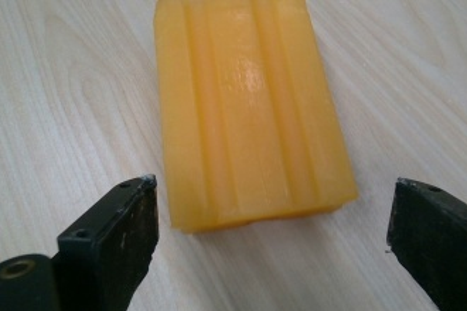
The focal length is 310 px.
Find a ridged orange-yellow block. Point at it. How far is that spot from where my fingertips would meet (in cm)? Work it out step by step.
Where the fingertips would meet: at (267, 187), depth ≈ 11.2 cm
Ridged orange-yellow block: at (256, 161), depth ≈ 12.2 cm
Ahead = object depth − fingertip depth = 12.2 − 11.2 = 1.0 cm
Right of the fingertips ≈ -0.3 cm
Down from the fingertips ≈ -1.0 cm
Straight-line distance = √(ahead² + right² + down²) = √(1.0² + (-0.3)² + (-1.0)²) = 1.4 cm
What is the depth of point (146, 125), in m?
0.16
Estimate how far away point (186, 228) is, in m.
0.12
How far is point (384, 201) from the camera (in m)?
0.14
